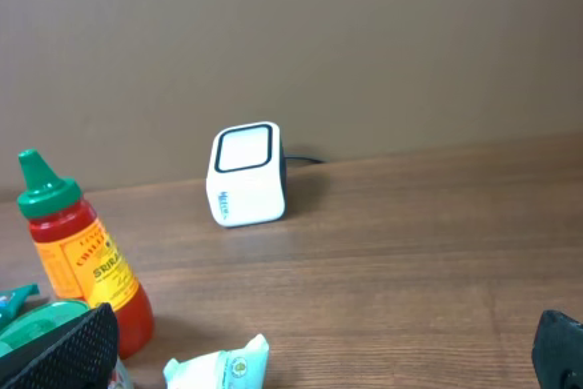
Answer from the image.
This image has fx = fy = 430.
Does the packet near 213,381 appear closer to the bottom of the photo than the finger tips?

Yes

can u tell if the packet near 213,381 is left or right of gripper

Left

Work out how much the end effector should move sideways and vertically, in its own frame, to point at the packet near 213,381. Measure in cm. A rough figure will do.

7 centimeters to the left and 16 centimeters down

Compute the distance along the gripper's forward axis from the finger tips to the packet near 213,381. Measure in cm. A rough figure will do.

12 centimeters

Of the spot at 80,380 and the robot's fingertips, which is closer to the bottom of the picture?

The spot at 80,380

